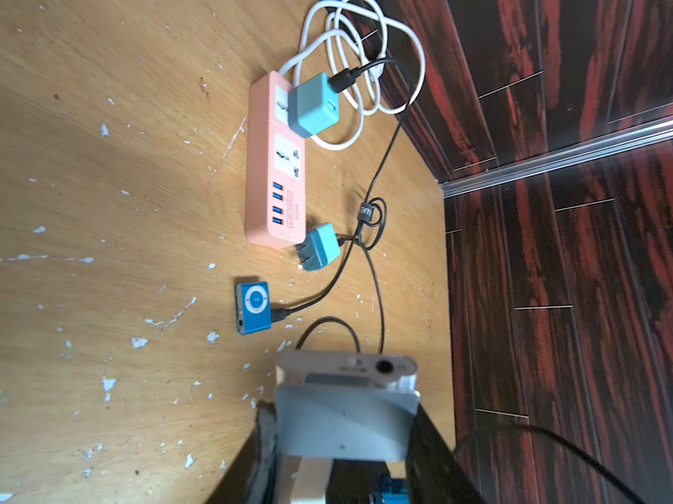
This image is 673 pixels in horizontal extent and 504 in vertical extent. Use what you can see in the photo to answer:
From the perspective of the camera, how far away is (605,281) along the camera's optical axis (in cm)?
60.8

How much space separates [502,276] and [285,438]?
783 mm

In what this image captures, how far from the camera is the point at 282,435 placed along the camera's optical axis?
8.1 cm

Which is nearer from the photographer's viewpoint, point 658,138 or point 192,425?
point 192,425

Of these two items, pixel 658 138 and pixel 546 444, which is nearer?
pixel 546 444

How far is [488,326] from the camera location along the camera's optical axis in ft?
2.33

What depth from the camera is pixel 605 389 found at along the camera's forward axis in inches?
21.81

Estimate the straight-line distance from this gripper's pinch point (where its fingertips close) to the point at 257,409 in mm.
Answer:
185

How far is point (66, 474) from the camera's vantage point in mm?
150

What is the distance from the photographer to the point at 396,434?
0.08 m

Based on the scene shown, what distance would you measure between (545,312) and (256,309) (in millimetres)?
690

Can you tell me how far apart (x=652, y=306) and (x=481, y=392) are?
0.37 metres

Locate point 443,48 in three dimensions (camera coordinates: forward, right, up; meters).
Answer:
(0.503, 0.188, 0.336)

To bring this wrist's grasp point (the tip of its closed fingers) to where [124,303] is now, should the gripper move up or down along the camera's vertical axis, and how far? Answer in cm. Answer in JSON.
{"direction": "up", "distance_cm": 2.1}

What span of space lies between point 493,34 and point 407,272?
40.5cm

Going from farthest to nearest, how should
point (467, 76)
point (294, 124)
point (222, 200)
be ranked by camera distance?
point (467, 76)
point (294, 124)
point (222, 200)

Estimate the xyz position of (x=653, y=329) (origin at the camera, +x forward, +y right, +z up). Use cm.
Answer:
(54.4, 61.7, -14.1)

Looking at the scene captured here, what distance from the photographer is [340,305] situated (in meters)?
0.36

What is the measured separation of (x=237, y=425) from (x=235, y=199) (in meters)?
0.18

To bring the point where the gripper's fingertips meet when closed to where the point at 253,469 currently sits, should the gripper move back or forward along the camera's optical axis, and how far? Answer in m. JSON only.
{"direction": "back", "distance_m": 0.026}

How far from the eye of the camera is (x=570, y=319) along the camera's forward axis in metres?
0.62

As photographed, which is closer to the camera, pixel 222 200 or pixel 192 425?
pixel 192 425

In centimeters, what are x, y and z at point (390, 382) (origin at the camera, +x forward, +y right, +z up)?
(7.5, 1.5, -3.3)

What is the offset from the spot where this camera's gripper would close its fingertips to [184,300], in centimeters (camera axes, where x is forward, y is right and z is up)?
(11.6, -11.3, 1.7)

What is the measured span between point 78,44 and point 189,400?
231mm

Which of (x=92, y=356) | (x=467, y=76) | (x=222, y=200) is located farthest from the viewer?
(x=467, y=76)

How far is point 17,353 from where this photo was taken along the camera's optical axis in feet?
0.47
